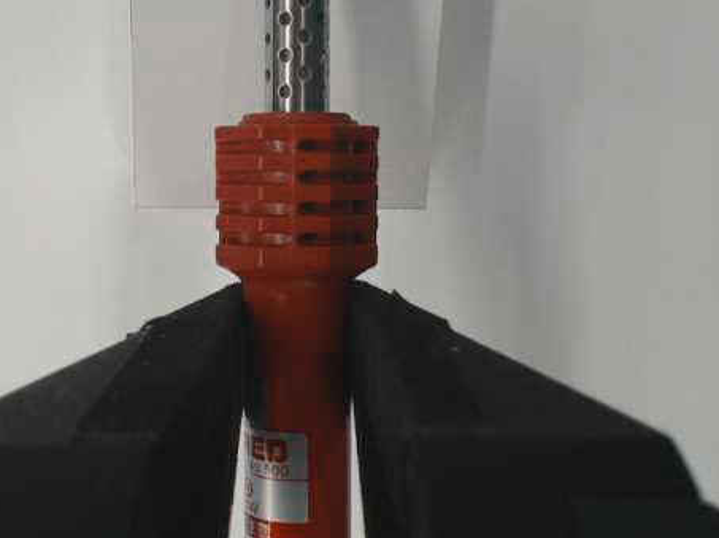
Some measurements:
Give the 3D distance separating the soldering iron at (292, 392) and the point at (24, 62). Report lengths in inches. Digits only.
3.7
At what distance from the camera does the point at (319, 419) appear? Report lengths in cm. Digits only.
15.1
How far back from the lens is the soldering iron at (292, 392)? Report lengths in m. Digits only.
0.150
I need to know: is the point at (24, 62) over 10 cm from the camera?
Yep.
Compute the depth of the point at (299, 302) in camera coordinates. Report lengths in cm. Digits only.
14.9
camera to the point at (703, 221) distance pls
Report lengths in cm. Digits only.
22.6
